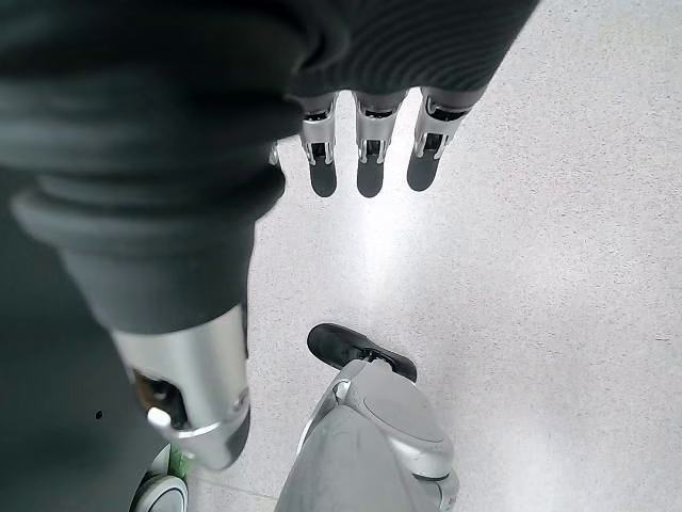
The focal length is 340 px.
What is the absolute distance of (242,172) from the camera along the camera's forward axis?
0.194 ft

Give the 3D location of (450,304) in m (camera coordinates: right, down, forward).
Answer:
(0.206, 0.053, 0.553)

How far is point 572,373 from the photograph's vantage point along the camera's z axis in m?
0.51

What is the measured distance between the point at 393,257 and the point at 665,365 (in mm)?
421

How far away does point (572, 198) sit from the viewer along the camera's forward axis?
1.712ft

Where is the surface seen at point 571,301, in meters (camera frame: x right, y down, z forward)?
(0.378, 0.044, 0.517)

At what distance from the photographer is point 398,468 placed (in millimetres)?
247

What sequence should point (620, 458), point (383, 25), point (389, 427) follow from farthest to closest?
point (620, 458), point (389, 427), point (383, 25)

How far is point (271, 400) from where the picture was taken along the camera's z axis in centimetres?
61.5

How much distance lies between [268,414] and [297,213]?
14.56 inches

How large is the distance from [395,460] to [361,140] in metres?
0.23

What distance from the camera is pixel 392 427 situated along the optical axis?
274 mm

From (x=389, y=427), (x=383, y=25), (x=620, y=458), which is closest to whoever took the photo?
(x=383, y=25)

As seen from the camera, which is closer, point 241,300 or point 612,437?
point 241,300

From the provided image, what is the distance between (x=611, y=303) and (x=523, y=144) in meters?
0.28

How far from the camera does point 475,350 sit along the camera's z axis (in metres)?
0.54

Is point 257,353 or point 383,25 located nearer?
point 383,25

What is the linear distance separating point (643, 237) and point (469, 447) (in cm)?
41.4

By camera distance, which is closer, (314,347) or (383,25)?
(383,25)

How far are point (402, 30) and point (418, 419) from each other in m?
0.30

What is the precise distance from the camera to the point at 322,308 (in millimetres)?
596

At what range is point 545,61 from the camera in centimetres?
53.8

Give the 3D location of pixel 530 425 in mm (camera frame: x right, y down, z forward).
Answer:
(318, 237, 524)
